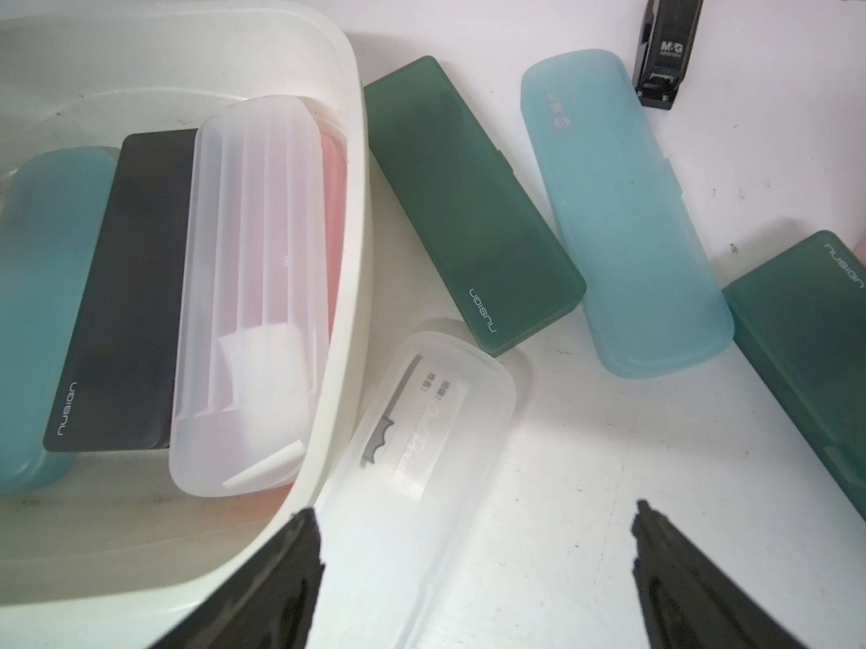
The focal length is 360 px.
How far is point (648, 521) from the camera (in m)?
0.086
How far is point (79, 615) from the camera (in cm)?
13.0
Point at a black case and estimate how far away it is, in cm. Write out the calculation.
Location: (117, 292)
Edge pixels: (105, 450), (133, 134)
Span in pixels = sqrt((133 - 105)**2 + (450 - 134)**2) = 317 px
True span ~ 19.6 cm
Depth = focal length * true span / span in pixels = 360 * 19.6 / 317 = 22.3 cm
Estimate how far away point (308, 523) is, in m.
0.094
